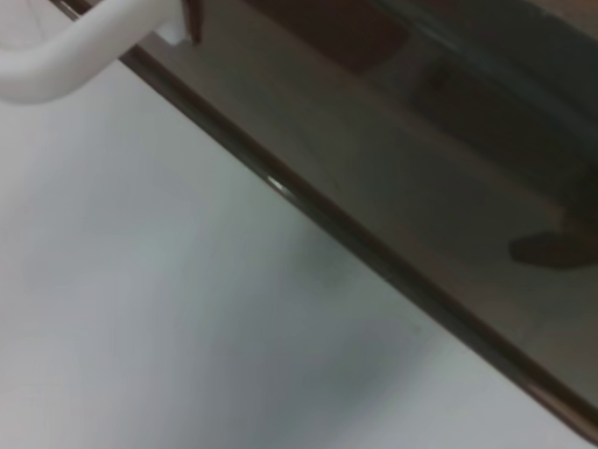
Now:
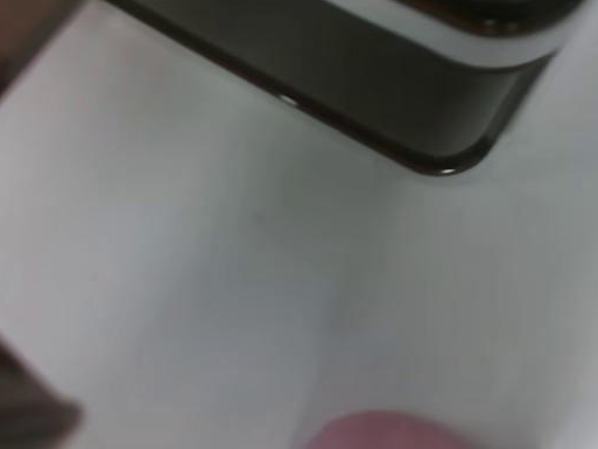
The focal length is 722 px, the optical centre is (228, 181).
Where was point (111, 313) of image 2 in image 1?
[298, 382]
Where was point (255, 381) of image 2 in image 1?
[402, 446]
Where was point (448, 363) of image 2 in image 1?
[539, 448]
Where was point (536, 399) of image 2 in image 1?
out of view
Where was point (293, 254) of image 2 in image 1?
[433, 356]
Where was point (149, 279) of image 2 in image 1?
[327, 361]
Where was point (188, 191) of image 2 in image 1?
[358, 300]
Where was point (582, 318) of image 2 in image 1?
out of view
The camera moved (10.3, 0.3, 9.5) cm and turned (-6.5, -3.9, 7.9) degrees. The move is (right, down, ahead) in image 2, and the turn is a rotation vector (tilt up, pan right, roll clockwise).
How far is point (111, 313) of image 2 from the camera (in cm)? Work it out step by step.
Same point in image 1: (298, 382)
Lens distortion: small
Corrected for the turn = (298, 382) rotated by (6.5, 3.9, -7.9) degrees = (367, 283)
Parallax in x = 367 - 111 = 256 px
Pixels from centre = 367 - 228 = 139 px
Depth = (focal length * move right - pixels from centre * move ahead) / parallax = (722 * 10.3 - 139 * 9.5) / 256 = (7436.6 - 1320.5) / 256 = 6116.1 / 256 = 23.9 cm
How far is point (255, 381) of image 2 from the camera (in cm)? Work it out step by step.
Same point in image 1: (402, 446)
Lens distortion: small
Corrected for the turn = (402, 446) rotated by (6.5, 3.9, -7.9) degrees = (477, 332)
Parallax in x = 477 - 255 = 222 px
Pixels from centre = 477 - 228 = 249 px
Depth = (focal length * move right - pixels from centre * move ahead) / parallax = (722 * 10.3 - 249 * 9.5) / 222 = (7436.6 - 2365.5) / 222 = 5071.1 / 222 = 22.8 cm
